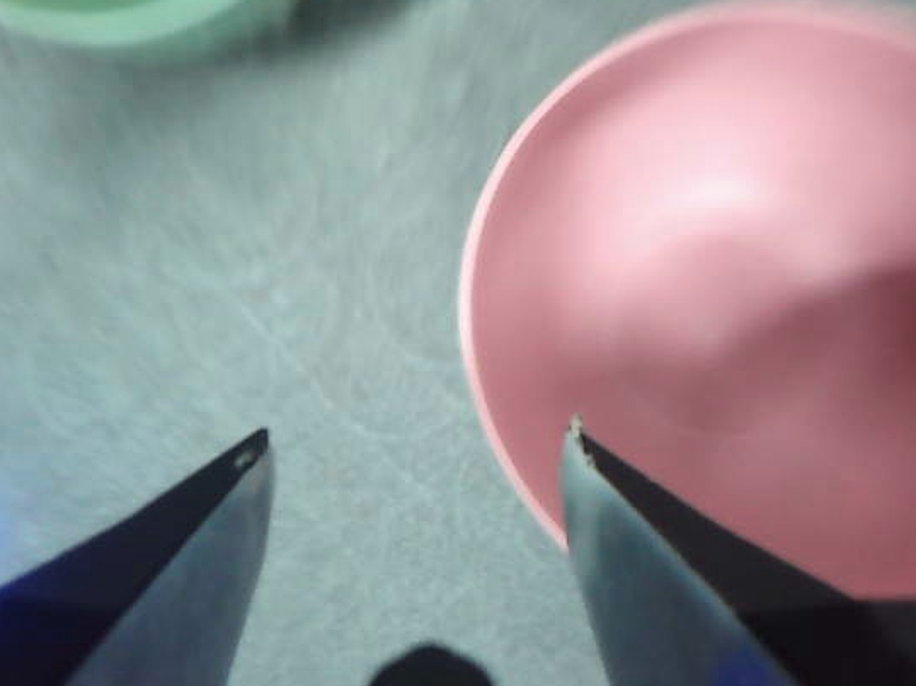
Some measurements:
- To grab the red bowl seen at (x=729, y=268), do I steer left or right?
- right
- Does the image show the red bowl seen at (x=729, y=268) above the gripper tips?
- yes
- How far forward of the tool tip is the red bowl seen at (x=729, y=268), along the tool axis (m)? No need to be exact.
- 0.12 m
